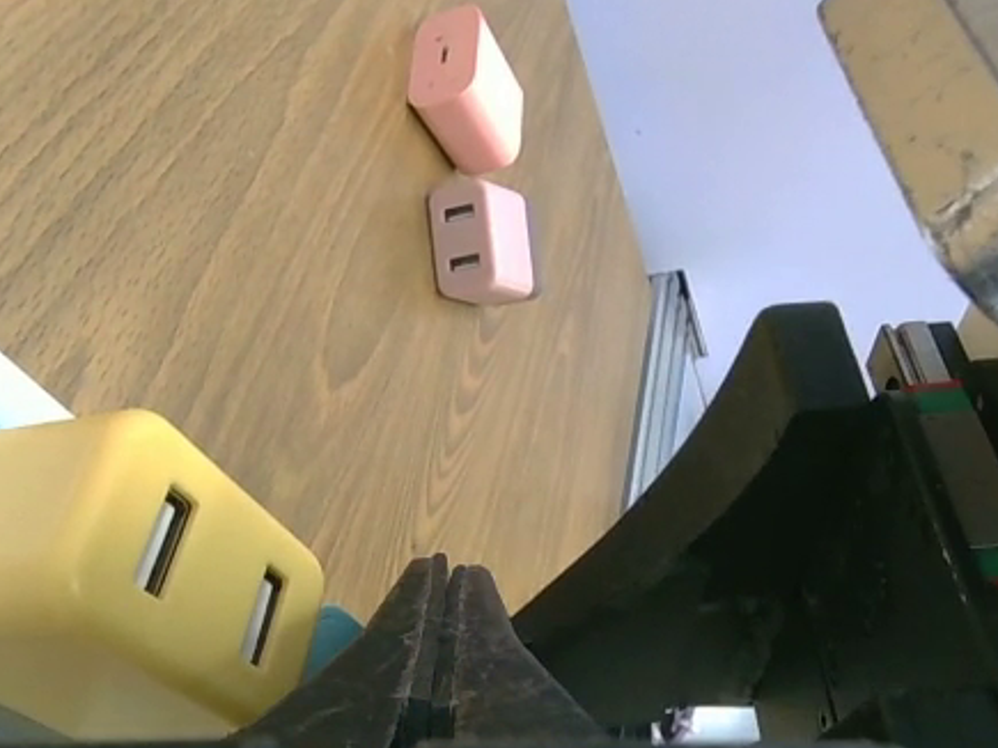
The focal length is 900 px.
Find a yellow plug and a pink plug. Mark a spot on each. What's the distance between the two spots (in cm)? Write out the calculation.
Yellow plug: pixel (65, 581), depth ≈ 8.5 cm
Pink plug: pixel (482, 235), depth ≈ 32.2 cm
Offset across the image ≈ 10.5 cm
Depth offset = 32.2 − 8.5 = 23.7 cm
Total distance = √(offset across the image² + depth offset²) = √(10.5² + 23.7²) = 25.9 cm
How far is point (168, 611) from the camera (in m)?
0.094
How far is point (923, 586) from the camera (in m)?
0.107
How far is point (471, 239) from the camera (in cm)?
32.4
